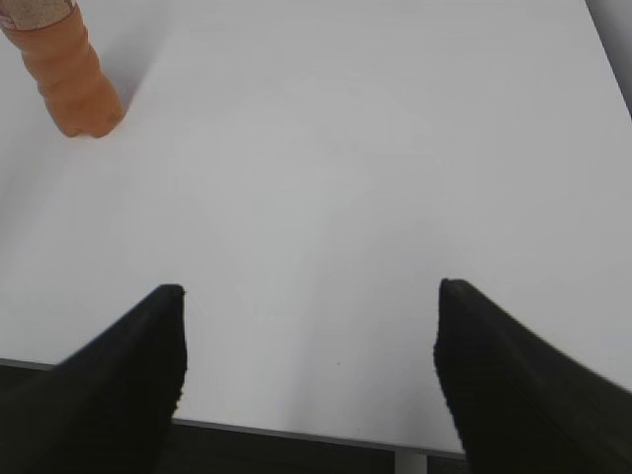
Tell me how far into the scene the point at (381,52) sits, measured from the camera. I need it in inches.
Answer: 21.1
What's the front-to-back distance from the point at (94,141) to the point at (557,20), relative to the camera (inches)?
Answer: 5.0
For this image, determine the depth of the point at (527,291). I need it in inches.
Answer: 14.3
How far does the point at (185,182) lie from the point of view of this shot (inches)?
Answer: 16.6
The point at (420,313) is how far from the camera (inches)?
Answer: 13.9
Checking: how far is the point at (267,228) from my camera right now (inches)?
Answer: 15.5
